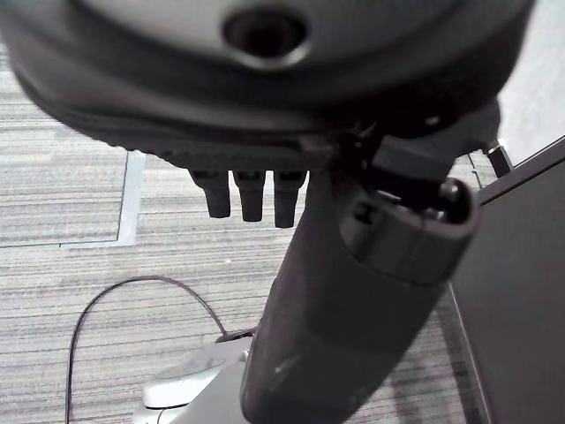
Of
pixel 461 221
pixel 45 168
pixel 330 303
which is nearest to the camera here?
pixel 461 221

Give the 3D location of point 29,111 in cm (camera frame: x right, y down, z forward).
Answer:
(-67.7, -29.3, 69.6)

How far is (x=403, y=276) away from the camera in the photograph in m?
0.07

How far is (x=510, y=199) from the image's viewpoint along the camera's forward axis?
278mm

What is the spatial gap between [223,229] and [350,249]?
61.1cm

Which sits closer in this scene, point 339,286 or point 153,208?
point 339,286

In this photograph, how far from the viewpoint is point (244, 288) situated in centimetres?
60.9

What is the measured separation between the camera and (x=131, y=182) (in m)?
0.66

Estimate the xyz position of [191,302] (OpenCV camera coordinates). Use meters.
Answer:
(-0.203, 0.177, 0.581)

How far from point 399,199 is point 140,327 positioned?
24.73 inches

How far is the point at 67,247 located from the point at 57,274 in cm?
5.8

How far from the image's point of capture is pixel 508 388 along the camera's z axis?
0.29m

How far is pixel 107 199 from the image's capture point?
0.63 metres

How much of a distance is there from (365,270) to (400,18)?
5.1 centimetres

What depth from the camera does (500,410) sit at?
305mm

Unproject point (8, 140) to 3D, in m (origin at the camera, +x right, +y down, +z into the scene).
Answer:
(-0.693, -0.204, 0.656)

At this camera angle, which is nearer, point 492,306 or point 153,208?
point 492,306

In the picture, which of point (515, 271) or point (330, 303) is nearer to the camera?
point (330, 303)

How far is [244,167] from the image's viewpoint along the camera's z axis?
0.07 meters

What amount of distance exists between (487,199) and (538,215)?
0.190ft

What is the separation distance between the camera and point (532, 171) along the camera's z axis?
10.00 inches

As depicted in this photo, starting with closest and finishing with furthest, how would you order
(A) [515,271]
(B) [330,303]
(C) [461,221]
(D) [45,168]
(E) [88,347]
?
(C) [461,221]
(B) [330,303]
(A) [515,271]
(E) [88,347]
(D) [45,168]
